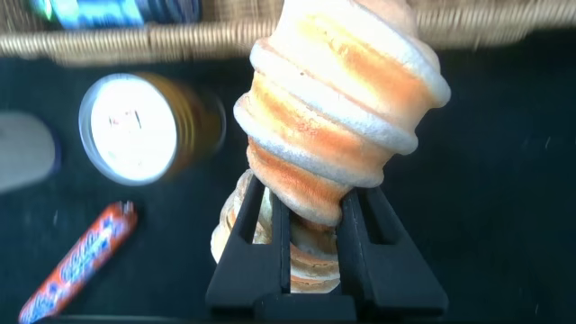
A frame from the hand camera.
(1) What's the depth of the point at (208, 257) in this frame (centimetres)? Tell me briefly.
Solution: Somewhere near 27.6 cm.
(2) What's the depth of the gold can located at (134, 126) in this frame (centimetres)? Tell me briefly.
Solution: Somewhere near 16.7 cm.
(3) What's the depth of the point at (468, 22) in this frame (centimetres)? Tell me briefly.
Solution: Somewhere near 16.9 cm.
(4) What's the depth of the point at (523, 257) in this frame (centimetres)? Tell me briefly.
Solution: Somewhere near 24.6 cm.
